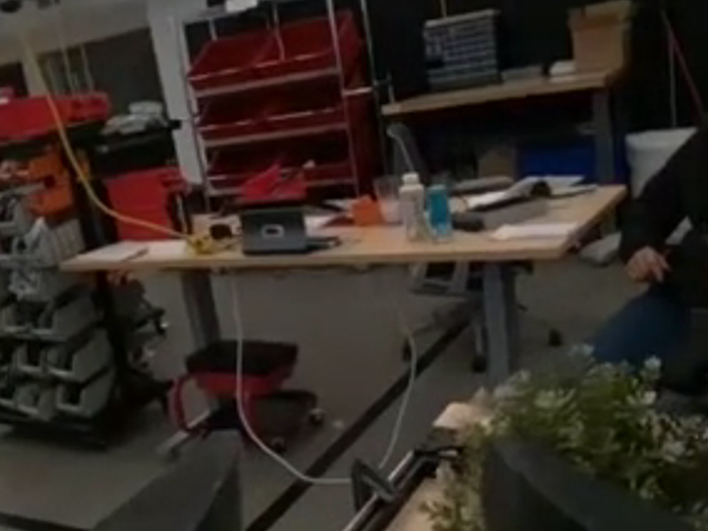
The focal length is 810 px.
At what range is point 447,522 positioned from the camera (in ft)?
1.783

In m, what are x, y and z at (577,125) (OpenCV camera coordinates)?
(1.296, -0.807, 4.930)

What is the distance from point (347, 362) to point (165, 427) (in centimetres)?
91.8

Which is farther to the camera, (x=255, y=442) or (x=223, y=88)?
(x=223, y=88)

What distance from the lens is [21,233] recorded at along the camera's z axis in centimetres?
324.5

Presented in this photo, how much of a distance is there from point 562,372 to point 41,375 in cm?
324.8

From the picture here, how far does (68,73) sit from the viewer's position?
5.825m

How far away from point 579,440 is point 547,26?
481.1 cm

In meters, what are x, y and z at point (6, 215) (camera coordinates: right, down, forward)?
(-1.446, -0.208, 3.277)

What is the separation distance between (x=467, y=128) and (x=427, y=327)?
1591 millimetres

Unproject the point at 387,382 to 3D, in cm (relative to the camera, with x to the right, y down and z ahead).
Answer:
(14.2, 51.6, 353.0)

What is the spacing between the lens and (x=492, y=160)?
5.108 metres

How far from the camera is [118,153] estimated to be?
11.200 feet

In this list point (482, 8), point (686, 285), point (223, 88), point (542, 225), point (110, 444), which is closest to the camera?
point (686, 285)

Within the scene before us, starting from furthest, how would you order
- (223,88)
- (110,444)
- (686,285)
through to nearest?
(223,88), (110,444), (686,285)

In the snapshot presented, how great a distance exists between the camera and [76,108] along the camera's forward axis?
3.386 m

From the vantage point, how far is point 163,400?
11.667ft

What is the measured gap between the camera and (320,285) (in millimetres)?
5080

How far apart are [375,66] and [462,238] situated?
10.653ft

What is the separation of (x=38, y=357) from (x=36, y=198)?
0.728 meters

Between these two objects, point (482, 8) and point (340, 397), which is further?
point (482, 8)

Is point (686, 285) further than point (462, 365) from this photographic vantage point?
No

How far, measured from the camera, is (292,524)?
254.4cm
